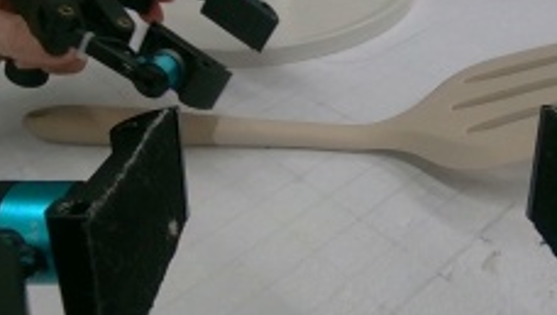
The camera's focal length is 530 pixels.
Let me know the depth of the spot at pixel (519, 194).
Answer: 210 millimetres
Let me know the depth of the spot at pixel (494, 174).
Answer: 222 millimetres
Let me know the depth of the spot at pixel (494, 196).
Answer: 211 millimetres
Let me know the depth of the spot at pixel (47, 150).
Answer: 294 millimetres
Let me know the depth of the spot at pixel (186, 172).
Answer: 257 millimetres
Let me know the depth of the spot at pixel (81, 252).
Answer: 68 millimetres
